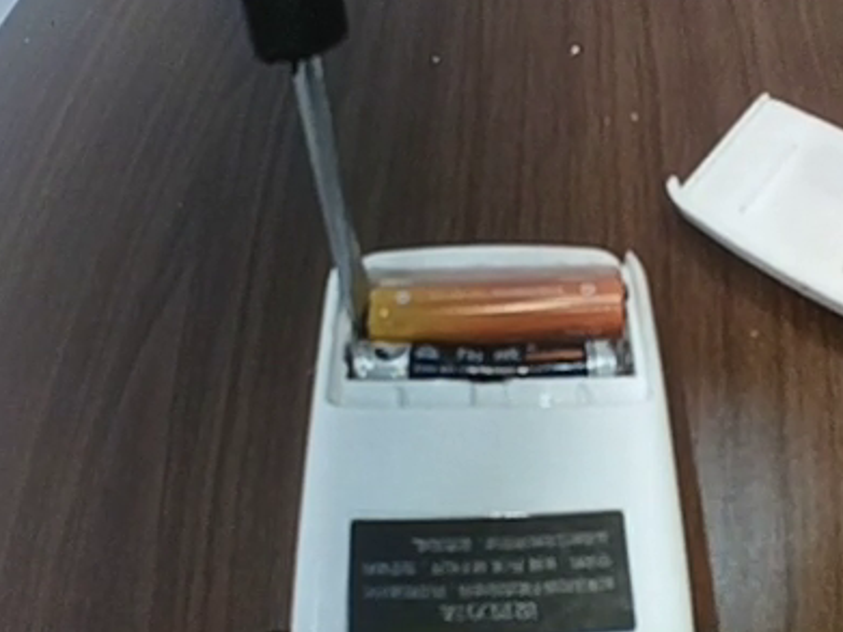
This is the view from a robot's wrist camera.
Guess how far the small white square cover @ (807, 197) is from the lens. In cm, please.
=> 12.3 cm.
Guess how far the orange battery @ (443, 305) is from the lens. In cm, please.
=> 11.7 cm.
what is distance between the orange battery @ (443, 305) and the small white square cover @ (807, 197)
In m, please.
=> 0.069 m.
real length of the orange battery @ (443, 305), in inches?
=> 1.6 in.
